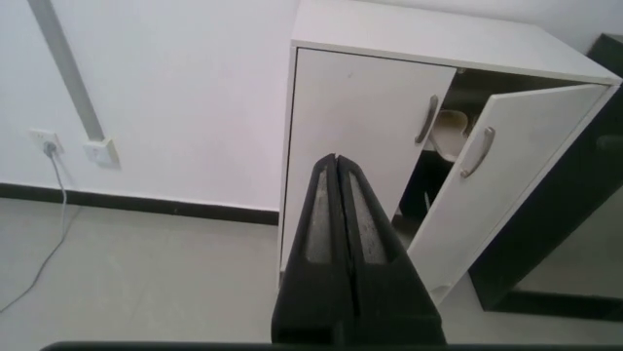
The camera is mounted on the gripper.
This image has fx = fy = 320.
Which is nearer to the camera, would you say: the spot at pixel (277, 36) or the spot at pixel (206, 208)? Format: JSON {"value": "spot at pixel (277, 36)"}
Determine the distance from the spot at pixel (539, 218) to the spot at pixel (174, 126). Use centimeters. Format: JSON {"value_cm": 94.7}
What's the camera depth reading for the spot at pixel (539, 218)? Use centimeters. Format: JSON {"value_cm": 76.4}
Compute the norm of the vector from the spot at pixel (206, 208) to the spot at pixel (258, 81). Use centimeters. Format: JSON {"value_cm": 49.7}
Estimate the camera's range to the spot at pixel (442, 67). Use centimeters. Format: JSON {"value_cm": 44.8}
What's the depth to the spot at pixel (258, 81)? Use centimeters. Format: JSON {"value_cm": 74.9}
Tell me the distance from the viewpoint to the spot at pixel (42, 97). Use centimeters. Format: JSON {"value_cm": 80.8}
